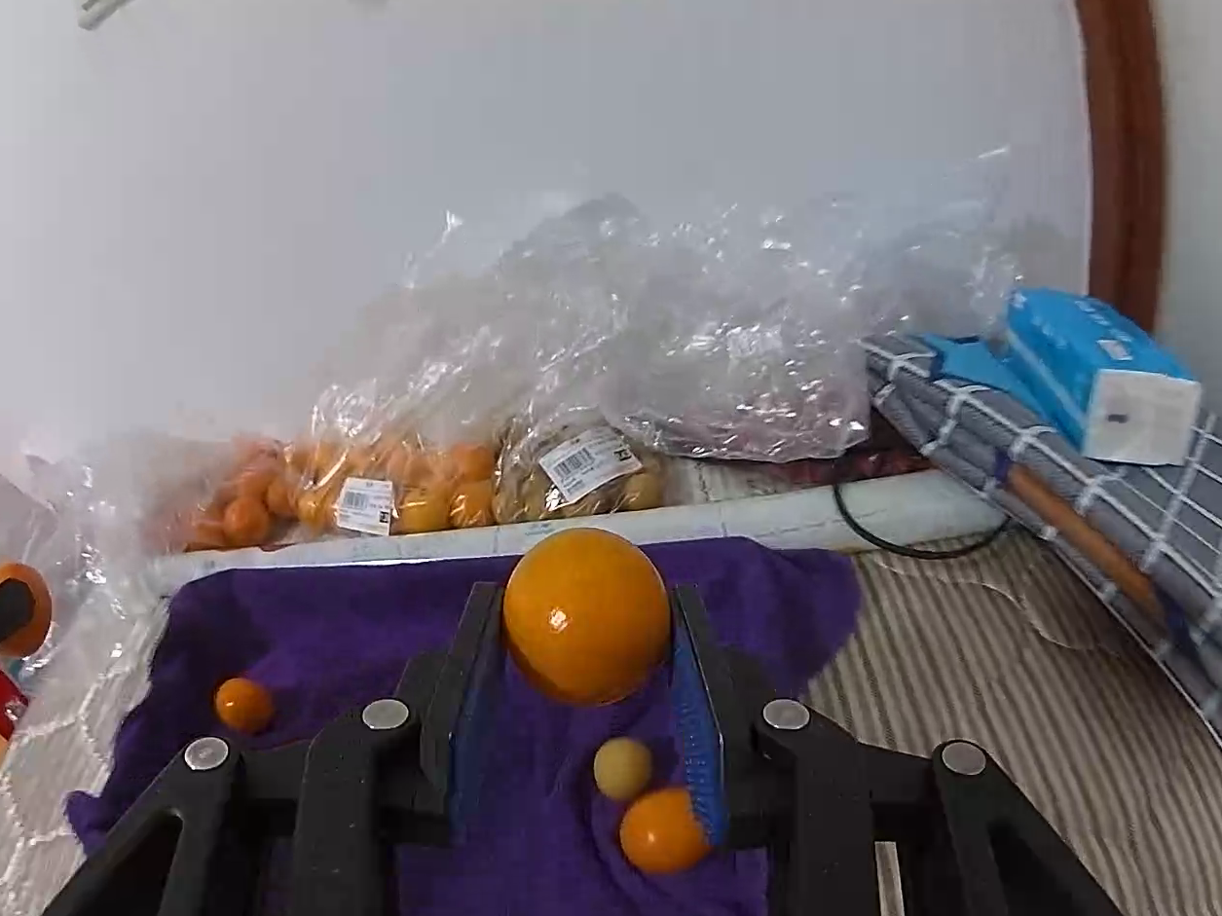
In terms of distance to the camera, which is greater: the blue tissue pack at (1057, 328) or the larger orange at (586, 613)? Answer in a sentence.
Of the blue tissue pack at (1057, 328) and the larger orange at (586, 613), the one sitting further away is the blue tissue pack.
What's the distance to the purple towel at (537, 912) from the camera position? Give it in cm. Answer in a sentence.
The range from the camera to the purple towel at (537, 912) is 17.6 cm.
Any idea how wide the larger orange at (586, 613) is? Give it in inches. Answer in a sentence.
From the image, the width of the larger orange at (586, 613) is estimated at 1.2 in.
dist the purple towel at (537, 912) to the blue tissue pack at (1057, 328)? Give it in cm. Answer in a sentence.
From the purple towel at (537, 912) to the blue tissue pack at (1057, 328) it is 41.1 cm.
